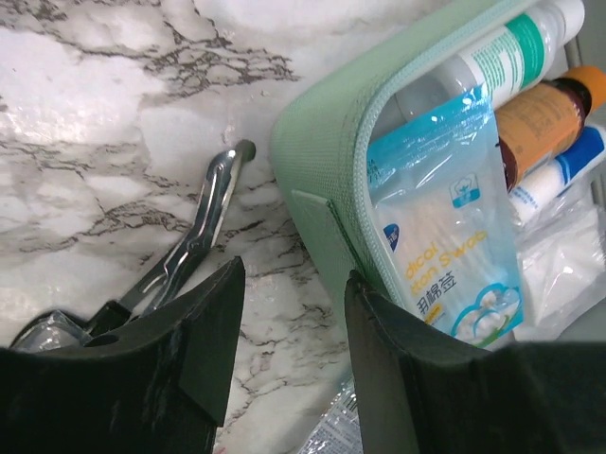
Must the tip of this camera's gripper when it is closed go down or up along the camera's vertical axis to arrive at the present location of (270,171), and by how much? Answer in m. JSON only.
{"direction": "up", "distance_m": 0.049}

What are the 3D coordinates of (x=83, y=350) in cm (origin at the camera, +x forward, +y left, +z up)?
(6.9, 4.2, -2.2)

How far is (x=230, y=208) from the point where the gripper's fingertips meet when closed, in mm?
55

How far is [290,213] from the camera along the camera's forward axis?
0.633 feet

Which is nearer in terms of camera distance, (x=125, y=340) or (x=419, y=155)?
(x=125, y=340)

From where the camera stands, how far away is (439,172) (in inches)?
6.72

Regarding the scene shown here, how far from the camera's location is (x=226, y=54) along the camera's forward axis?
0.168 metres

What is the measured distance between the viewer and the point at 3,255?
151mm

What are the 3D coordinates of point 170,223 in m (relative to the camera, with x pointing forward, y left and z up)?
(0.174, 0.063, 0.004)

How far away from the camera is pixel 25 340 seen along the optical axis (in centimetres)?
15.6

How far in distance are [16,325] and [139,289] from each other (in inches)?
2.00

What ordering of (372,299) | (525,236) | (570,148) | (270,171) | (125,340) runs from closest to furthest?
1. (125,340)
2. (372,299)
3. (270,171)
4. (570,148)
5. (525,236)

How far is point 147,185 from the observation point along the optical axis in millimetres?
167

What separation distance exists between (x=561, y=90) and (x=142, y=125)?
0.679ft

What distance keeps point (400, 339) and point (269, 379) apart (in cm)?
15.3

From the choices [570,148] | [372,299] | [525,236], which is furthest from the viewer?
[525,236]

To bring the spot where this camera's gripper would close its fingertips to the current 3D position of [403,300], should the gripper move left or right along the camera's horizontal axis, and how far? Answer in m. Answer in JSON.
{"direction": "right", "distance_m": 0.041}

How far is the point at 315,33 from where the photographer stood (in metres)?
0.182

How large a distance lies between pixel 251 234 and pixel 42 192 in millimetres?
92

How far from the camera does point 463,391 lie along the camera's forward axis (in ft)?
0.146

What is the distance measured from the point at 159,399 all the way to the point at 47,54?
14.5cm

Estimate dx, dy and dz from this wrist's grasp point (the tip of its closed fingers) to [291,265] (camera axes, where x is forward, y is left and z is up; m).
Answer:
(0.054, 0.001, 0.000)

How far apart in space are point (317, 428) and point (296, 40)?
0.226 metres

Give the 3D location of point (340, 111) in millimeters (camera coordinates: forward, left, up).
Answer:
(122, -11, 40)

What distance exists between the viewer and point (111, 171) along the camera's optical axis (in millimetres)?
160

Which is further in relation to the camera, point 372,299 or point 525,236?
point 525,236

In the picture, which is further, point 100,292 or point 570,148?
point 570,148
